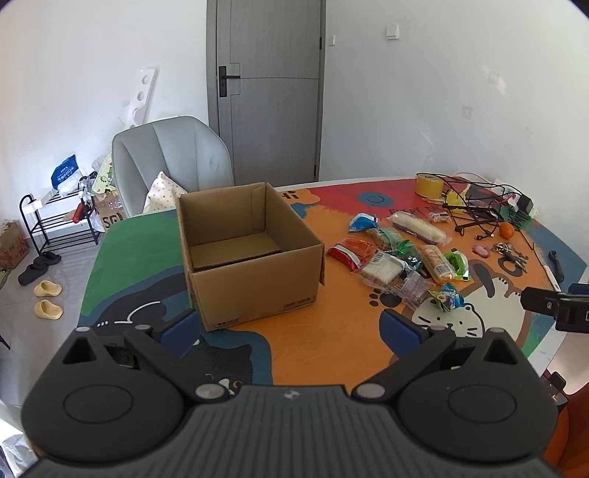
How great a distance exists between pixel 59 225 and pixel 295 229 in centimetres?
221.0

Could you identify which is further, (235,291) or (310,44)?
(310,44)

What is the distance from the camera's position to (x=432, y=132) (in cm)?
103.5

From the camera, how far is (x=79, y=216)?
4.956 feet

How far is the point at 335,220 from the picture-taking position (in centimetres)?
56.0

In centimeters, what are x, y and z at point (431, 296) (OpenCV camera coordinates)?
(21.6, 7.7, 37.5)

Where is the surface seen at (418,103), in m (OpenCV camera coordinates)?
(0.601, -0.671, 1.057)

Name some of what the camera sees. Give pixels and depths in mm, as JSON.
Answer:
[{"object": "table", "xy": [313, 338], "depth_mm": 321}]

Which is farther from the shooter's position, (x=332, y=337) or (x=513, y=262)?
(x=513, y=262)

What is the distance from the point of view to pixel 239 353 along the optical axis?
29.9 centimetres

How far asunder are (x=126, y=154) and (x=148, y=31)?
128.9cm

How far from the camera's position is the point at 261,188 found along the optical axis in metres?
0.46

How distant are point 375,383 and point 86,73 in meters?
2.19

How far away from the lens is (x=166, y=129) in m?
0.89

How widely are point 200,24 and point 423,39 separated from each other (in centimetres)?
141.7

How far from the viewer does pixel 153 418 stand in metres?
0.05

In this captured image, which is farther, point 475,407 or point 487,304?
point 487,304

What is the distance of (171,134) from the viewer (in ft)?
2.96
